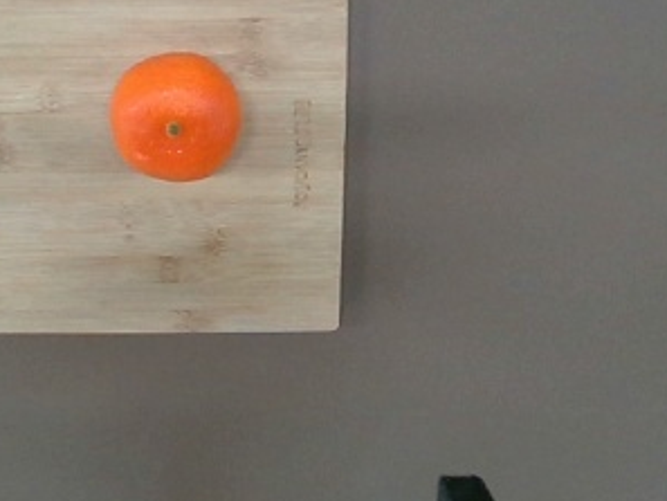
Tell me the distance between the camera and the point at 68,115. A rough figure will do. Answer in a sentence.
It's roughly 51 centimetres from the lens.
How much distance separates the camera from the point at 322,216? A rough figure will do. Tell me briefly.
Close to 55 centimetres.
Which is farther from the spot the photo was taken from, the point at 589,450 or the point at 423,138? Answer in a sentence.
The point at 589,450, it's more distant.
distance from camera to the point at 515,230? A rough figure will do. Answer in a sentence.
Its depth is about 58 centimetres.
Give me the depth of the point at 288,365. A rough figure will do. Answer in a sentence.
The depth is 60 centimetres.
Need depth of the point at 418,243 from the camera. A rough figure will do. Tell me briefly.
About 58 centimetres.
